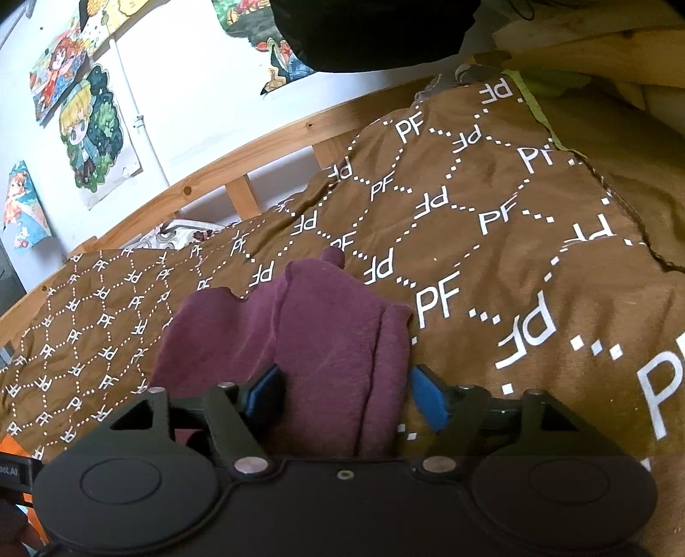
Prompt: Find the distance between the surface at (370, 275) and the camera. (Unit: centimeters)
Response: Around 25.1 cm.

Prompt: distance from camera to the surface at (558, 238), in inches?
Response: Around 5.5 in.

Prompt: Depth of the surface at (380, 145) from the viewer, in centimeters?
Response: Around 32.2 cm.

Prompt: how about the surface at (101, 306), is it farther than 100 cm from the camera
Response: No.

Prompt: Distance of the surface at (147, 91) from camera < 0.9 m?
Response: Yes.

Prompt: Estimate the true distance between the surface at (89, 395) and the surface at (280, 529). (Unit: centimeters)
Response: Around 47.2 cm.

